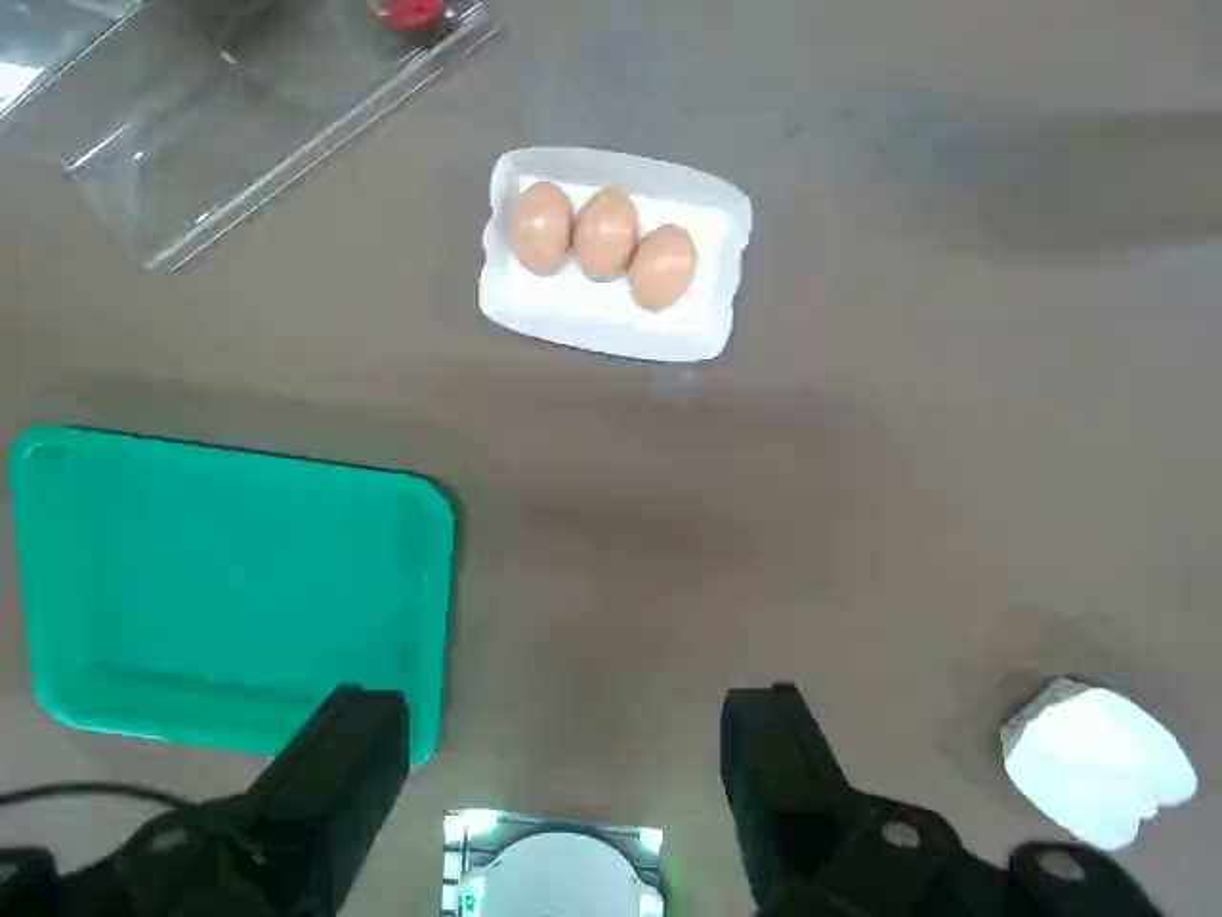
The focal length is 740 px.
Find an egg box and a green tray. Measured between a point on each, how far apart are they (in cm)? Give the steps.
Egg box: at (569, 310), depth ≈ 51.1 cm
Green tray: at (210, 587), depth ≈ 59.6 cm
Offset in the image plane ≈ 36.2 cm
Depth offset = 59.6 - 51.1 = 8.5 cm
Total distance = √(offset in the image plane² + depth offset²) = √(36.2² + 8.5²) = 37.2 cm
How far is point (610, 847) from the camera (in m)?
0.657
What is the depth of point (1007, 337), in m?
0.526
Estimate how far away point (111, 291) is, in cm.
52.6
